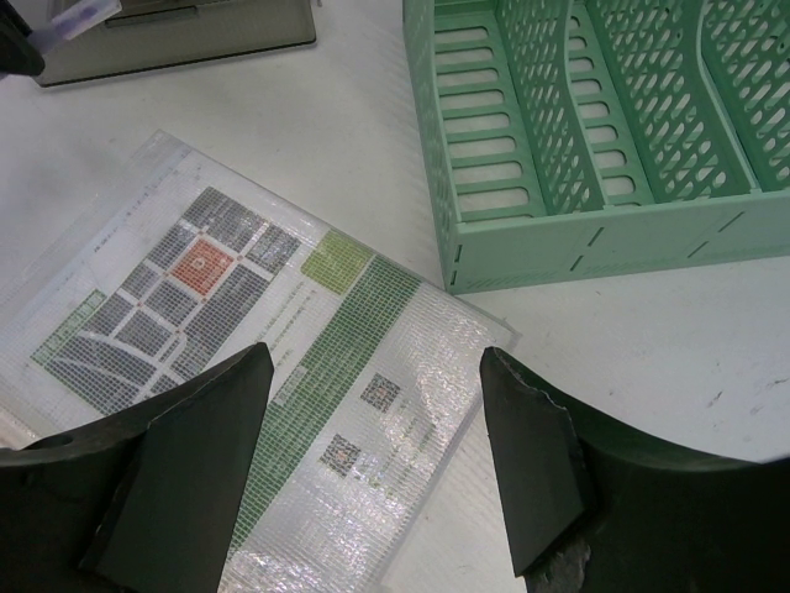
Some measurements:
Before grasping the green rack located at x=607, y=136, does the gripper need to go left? nope
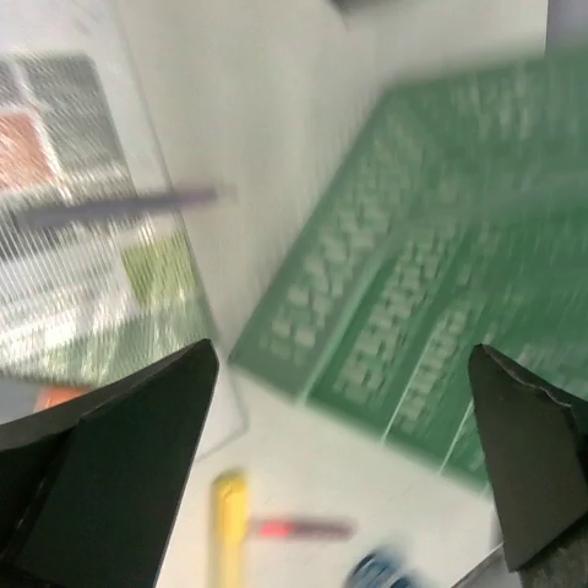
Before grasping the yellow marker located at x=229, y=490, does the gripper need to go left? yep
